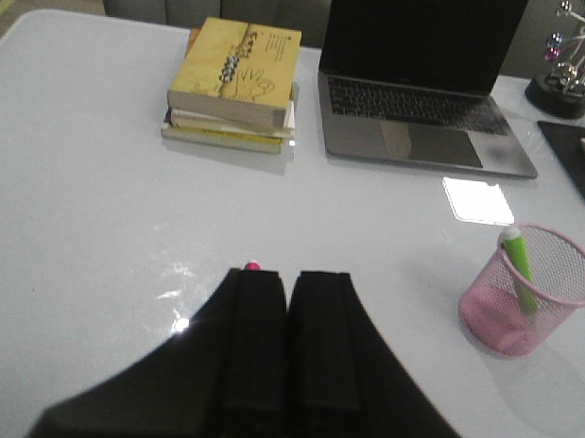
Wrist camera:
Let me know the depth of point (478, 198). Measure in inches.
24.1 in
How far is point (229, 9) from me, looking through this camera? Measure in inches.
40.8 in
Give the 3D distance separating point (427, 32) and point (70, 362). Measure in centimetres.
66.3 cm
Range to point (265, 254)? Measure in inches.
19.2 in
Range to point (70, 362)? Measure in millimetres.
379 mm
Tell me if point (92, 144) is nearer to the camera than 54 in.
Yes
